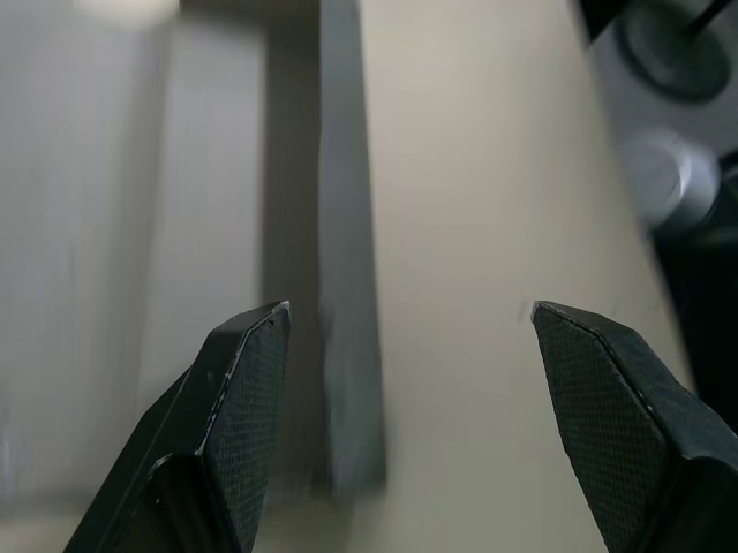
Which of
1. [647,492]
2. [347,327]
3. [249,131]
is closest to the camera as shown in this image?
[647,492]

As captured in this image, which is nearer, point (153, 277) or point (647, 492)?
point (647, 492)

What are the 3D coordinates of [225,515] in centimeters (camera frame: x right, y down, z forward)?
(-2.0, 3.3, 6.3)

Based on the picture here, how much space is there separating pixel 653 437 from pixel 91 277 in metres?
0.141

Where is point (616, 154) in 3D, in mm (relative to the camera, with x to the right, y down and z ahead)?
(107, -54, 199)

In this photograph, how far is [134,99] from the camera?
0.153m

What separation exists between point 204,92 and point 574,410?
0.483ft

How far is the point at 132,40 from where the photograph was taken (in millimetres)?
162

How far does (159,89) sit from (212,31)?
3.2cm

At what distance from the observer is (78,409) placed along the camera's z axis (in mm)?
122

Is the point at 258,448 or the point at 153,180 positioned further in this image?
the point at 153,180

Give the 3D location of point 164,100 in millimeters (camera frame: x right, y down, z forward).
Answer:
(-70, -60, 153)

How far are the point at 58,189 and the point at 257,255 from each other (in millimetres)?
63

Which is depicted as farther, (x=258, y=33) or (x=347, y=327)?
(x=258, y=33)

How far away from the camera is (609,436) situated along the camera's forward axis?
70mm

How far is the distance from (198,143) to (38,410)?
90 millimetres

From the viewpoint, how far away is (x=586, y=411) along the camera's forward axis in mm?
78

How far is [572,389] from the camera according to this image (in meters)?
0.084

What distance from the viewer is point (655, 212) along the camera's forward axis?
1.100 ft

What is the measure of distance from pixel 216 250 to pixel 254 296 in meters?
0.019

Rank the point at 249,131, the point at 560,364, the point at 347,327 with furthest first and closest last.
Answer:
the point at 249,131 → the point at 347,327 → the point at 560,364

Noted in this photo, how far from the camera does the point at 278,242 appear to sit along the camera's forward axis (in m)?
0.145

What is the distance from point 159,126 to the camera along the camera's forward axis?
0.150 meters
